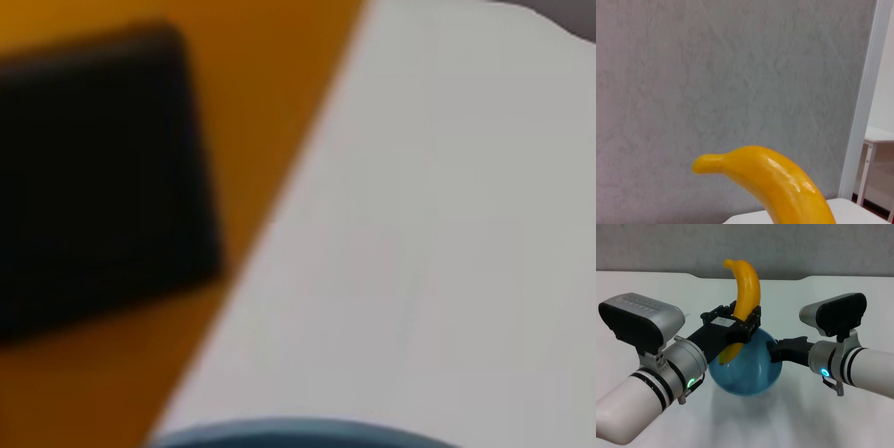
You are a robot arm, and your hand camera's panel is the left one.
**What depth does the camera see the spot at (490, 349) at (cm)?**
It's about 42.1 centimeters away.

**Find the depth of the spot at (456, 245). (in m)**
About 0.460 meters.

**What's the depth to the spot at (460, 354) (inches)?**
It's 16.7 inches away.

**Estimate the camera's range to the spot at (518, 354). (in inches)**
I'd say 16.4 inches.

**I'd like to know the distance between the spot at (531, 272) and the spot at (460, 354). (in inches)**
That's roughly 1.6 inches.

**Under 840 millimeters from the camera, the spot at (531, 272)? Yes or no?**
Yes.

